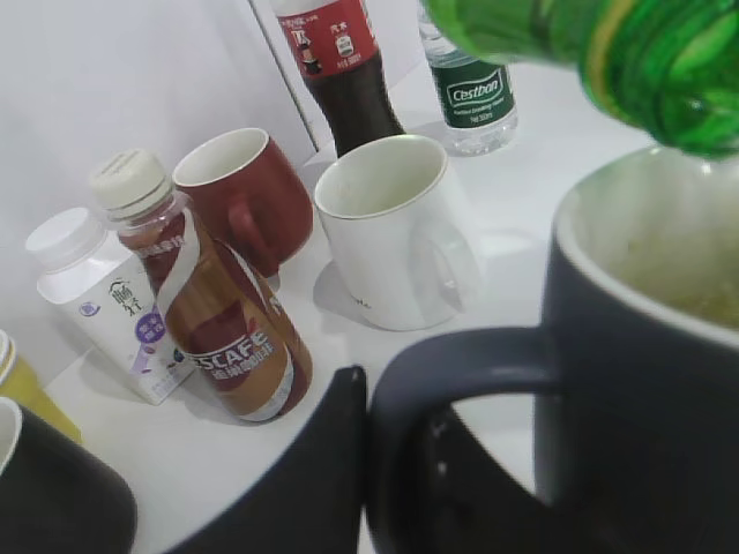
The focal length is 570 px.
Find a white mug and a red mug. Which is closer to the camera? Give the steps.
White mug: pixel (398, 231), depth ≈ 29.9 cm
Red mug: pixel (248, 196), depth ≈ 40.2 cm
Depths: 29.9 < 40.2
Answer: white mug
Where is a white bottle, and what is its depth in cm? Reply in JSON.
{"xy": [98, 305], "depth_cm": 32.5}
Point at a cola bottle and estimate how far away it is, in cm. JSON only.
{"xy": [348, 69], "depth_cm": 40.4}
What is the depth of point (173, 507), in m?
0.303
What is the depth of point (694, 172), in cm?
11.4
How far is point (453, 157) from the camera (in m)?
0.485
